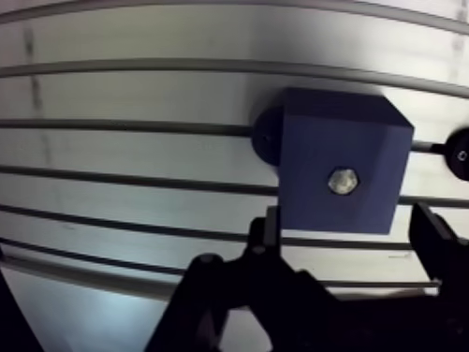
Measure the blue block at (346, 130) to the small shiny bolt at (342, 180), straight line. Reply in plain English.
The distance separating the blue block at (346, 130) and the small shiny bolt at (342, 180) is roughly 1.2 in.
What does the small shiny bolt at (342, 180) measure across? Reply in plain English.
The small shiny bolt at (342, 180) measures 0.7 in across.
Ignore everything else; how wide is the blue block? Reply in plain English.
A grasp on the blue block requires a jaw opening of about 2.9 in.
